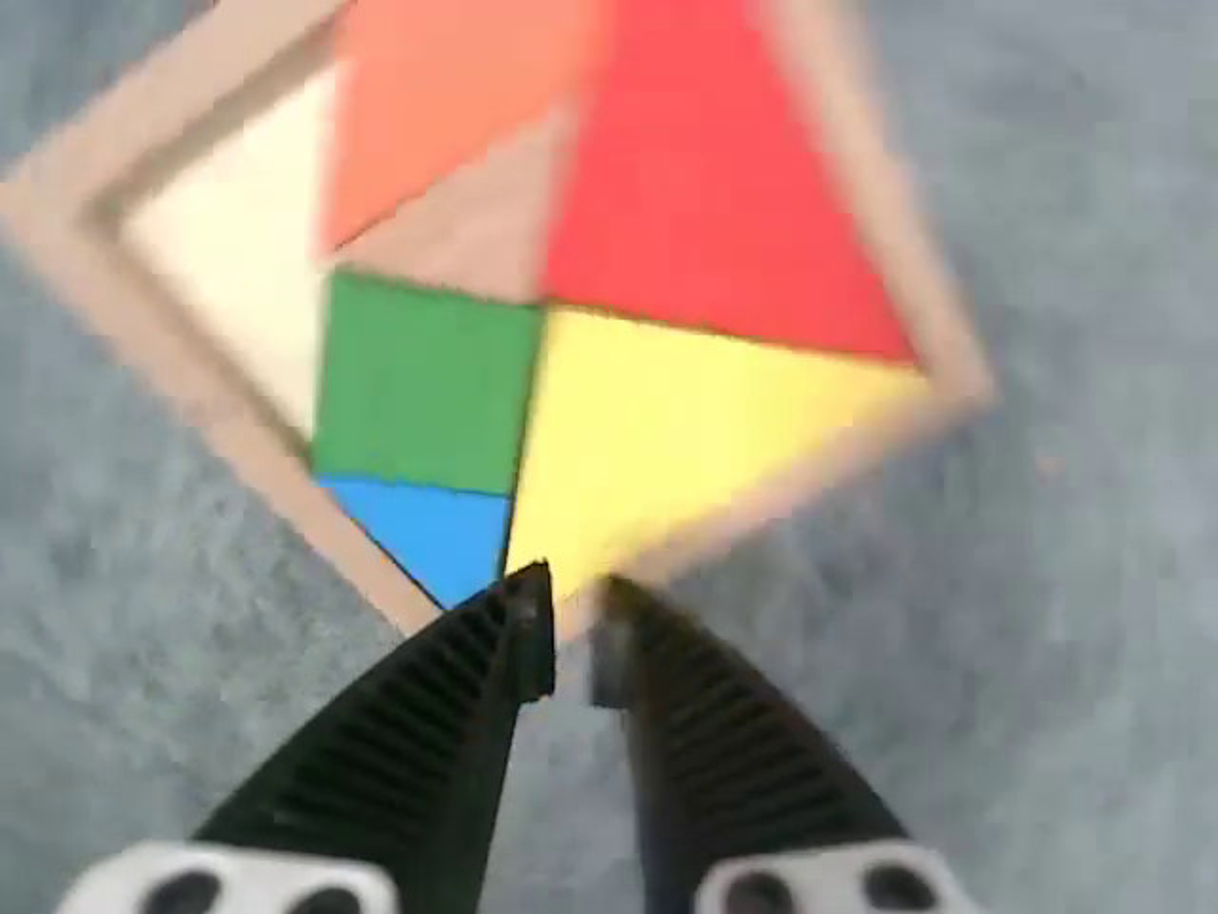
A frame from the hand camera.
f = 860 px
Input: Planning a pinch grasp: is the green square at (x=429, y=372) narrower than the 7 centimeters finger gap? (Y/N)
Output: Y.
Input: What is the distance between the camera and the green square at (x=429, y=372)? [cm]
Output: Estimated at 14.7 centimeters.
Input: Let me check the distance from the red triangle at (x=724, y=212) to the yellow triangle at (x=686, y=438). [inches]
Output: 1.6 inches or so.
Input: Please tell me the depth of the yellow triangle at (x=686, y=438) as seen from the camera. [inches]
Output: 6.3 inches.
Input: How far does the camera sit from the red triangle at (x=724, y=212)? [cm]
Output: 14.1 centimeters.
